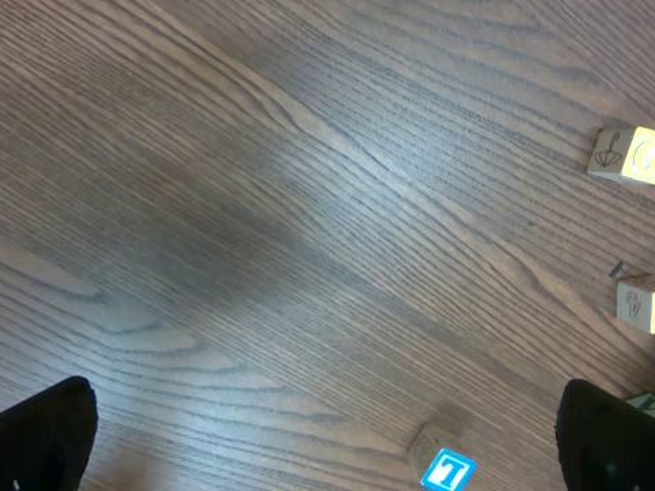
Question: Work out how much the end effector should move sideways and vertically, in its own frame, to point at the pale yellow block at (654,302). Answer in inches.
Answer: It's 8.7 inches right and 3.5 inches down in the gripper's frame.

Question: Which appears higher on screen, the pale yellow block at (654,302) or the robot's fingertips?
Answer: The pale yellow block at (654,302) is higher in the shot.

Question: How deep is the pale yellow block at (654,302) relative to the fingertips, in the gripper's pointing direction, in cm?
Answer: The pale yellow block at (654,302): 17.4 centimeters.

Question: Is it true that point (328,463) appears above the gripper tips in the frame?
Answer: No.

